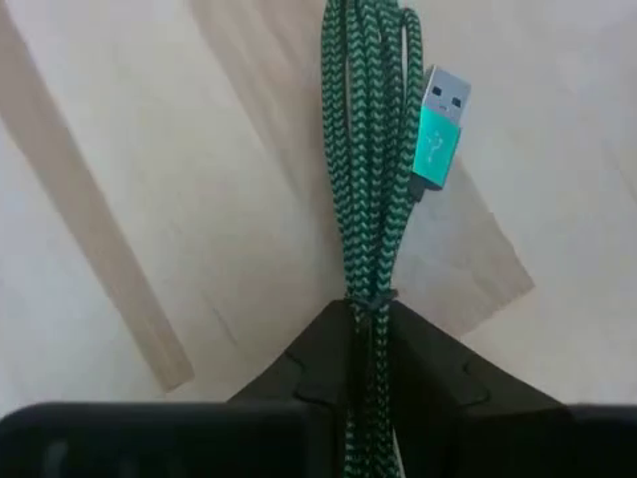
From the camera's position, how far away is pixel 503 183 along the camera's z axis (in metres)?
0.120

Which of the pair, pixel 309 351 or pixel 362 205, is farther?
pixel 362 205

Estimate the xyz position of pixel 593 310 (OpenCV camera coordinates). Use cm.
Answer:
(7.6, 2.0, 11.7)

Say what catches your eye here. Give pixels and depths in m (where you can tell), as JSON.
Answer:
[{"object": "USB plug", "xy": [438, 126], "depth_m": 0.104}, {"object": "green braided cable", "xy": [365, 158]}]

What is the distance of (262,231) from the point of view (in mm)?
113

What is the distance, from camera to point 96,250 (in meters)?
0.109

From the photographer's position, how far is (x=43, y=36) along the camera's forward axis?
0.116 m

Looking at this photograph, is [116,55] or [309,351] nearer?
[309,351]

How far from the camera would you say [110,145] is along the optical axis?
0.113 metres

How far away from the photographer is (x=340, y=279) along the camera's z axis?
113 millimetres

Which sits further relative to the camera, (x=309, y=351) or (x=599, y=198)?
(x=599, y=198)

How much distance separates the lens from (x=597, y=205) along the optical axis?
0.400 ft

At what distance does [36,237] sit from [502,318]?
0.122 meters

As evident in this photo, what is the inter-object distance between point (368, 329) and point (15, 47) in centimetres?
11.7

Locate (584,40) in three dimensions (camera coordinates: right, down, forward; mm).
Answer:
(81, -61, 130)

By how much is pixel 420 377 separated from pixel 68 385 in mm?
84

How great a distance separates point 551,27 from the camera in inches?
5.09

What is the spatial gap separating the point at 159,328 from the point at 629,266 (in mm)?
129
